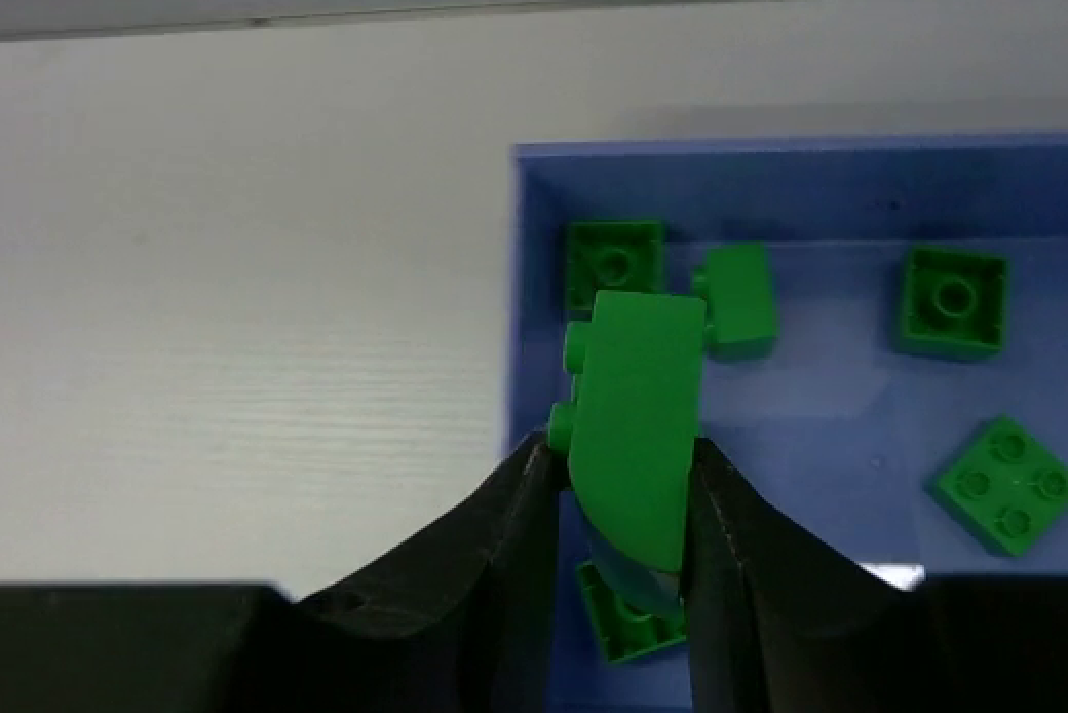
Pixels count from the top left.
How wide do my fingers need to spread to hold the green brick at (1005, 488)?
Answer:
~3.3 centimetres
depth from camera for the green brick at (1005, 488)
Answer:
~24.8 centimetres
